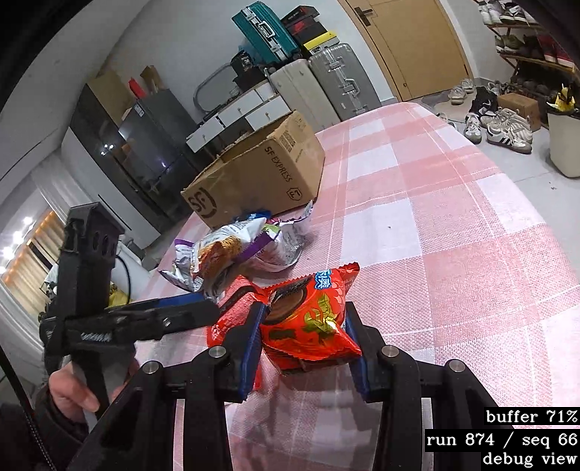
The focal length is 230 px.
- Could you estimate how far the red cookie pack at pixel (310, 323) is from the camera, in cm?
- roughly 9.0 cm
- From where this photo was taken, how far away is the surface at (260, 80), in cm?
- roughly 174.9 cm
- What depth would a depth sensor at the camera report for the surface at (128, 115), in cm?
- roughly 193.4 cm
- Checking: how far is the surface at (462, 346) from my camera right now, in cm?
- roughly 10.7 cm
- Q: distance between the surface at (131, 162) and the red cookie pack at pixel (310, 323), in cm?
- roughly 346.4 cm
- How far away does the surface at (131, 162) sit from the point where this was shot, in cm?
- roughly 252.2 cm
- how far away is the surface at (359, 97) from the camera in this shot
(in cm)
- roughly 164.1 cm
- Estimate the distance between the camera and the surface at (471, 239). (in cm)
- roughly 15.5 cm
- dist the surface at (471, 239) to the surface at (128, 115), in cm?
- roughly 309.2 cm
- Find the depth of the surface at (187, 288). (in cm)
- roughly 29.4 cm
